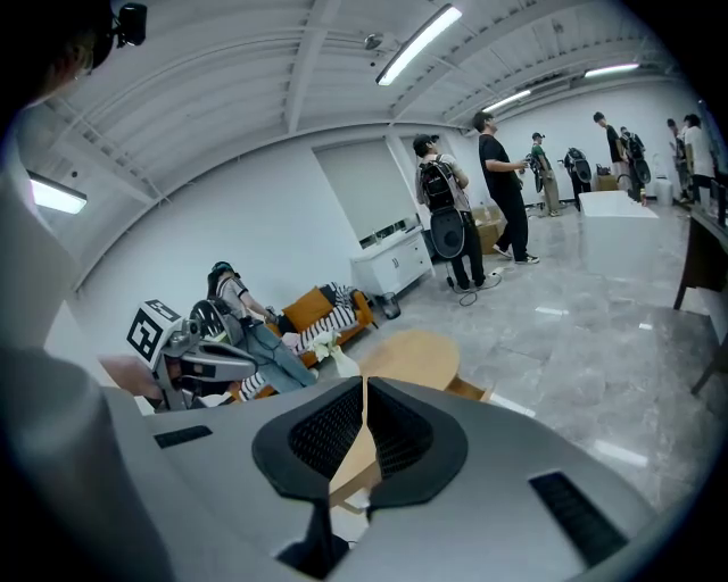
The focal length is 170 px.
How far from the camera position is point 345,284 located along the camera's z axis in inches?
93.83

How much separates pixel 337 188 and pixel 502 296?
8.312ft

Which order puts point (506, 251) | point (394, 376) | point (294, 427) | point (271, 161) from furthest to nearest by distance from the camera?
point (506, 251) → point (271, 161) → point (394, 376) → point (294, 427)

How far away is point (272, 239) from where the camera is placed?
1886 millimetres

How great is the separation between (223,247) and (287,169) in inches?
50.11

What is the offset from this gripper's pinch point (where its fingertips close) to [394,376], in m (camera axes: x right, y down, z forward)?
(0.135, 0.325, 0.629)

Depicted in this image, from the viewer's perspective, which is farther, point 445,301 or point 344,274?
point 344,274

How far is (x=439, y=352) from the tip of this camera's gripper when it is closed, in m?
0.751

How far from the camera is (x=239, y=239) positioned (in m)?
1.705

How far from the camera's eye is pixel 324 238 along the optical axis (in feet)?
7.201

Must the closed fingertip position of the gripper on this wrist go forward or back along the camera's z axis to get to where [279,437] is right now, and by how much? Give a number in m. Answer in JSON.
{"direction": "back", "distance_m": 0.062}

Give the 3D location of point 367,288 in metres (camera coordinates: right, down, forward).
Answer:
(0.026, -0.080, 2.372)

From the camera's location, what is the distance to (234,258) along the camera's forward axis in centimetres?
170.3

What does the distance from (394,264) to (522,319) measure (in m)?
1.517

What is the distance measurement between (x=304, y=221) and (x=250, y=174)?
3.067 ft

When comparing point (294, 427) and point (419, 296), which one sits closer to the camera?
point (294, 427)

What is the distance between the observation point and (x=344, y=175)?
7.645 ft

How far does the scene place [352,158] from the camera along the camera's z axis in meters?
2.363

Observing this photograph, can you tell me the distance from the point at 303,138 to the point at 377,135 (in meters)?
1.379

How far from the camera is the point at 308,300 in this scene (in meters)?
2.011

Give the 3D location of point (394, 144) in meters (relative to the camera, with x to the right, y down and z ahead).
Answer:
(0.523, -2.789, 2.603)

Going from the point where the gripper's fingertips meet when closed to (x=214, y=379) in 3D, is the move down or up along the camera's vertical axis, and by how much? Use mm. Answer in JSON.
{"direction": "down", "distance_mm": 62}

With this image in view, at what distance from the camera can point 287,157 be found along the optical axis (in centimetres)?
182.8

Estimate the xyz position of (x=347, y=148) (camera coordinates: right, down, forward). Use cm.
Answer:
(-30.4, -238.0, 230.8)

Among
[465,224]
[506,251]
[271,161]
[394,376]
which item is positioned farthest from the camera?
[506,251]

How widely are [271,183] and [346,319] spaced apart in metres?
1.937
